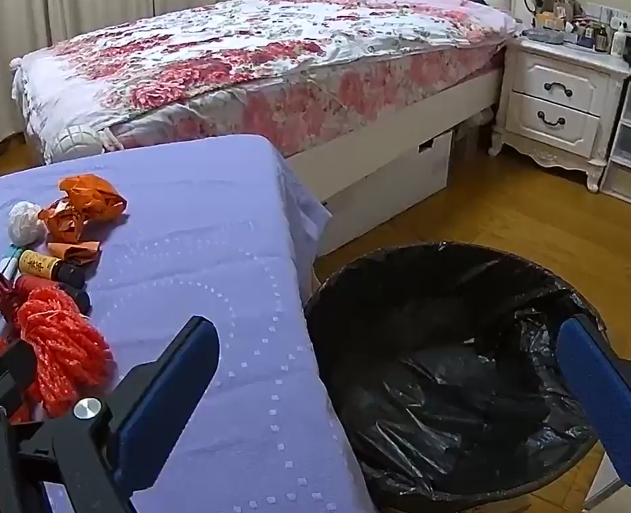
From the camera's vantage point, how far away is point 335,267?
4.022 feet

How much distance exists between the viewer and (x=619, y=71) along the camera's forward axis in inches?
43.36

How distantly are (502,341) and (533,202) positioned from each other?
1227mm

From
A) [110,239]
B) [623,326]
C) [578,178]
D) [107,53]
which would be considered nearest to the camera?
[110,239]

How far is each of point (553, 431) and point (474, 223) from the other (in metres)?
1.173

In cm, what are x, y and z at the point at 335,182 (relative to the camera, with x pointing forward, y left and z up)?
(107.1, -5.1, 19.3)

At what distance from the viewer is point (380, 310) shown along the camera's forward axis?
0.407m

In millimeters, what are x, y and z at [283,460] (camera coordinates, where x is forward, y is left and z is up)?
(182, 19, -98)

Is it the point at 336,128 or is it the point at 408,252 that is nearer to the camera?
the point at 408,252

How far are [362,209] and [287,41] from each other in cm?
56.5

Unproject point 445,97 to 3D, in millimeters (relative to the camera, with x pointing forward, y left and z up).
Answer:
(1266, -430, 536)

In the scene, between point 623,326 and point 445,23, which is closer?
point 623,326

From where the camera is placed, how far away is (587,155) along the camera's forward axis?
1371mm

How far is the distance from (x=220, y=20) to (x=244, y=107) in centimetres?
90.3

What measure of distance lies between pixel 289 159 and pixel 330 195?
211 mm

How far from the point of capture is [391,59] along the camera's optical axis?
38.57 inches

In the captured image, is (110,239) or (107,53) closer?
(110,239)

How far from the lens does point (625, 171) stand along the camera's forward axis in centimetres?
131.5

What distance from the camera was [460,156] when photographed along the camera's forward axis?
1.611 m

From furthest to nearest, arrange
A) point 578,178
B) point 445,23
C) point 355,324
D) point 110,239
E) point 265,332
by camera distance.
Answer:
point 578,178
point 445,23
point 355,324
point 110,239
point 265,332

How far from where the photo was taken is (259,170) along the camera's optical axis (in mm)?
404

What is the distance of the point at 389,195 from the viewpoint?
1.311 meters

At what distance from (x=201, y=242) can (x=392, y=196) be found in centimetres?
108.0
